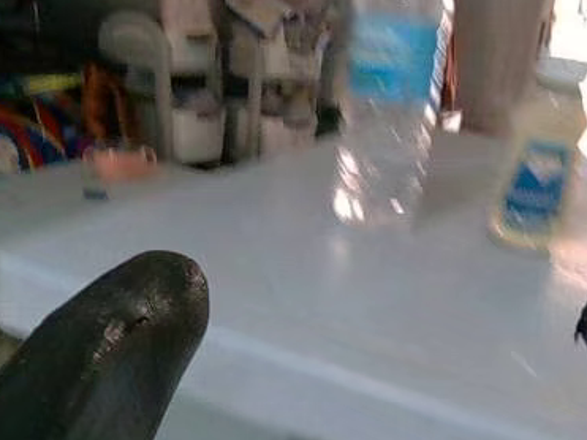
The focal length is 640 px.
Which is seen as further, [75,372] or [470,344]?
[470,344]

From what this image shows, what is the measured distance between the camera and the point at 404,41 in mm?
425

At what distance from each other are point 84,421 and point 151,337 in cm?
1.7

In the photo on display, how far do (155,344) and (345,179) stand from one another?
1.280ft

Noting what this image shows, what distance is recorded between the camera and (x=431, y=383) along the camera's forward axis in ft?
0.851

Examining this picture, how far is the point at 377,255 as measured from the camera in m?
0.399

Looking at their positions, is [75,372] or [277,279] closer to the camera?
[75,372]

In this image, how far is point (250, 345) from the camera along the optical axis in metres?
0.287

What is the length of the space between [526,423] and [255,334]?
12.2 centimetres

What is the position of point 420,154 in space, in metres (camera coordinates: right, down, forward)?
(0.088, -0.045, 0.446)

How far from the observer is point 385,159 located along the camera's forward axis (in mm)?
450

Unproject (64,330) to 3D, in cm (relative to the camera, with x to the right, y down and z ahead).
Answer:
(-2.6, 1.2, 7.3)

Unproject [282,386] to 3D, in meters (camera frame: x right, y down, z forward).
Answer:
(-0.005, 0.073, 0.279)

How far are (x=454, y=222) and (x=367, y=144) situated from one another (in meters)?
0.096

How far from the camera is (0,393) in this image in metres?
0.065

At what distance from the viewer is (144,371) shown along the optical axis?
0.079 meters

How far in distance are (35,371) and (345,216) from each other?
406mm

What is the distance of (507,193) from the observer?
1.475ft

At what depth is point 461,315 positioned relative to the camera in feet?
1.082

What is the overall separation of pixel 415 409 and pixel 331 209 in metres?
0.244

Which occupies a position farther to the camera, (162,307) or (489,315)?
(489,315)
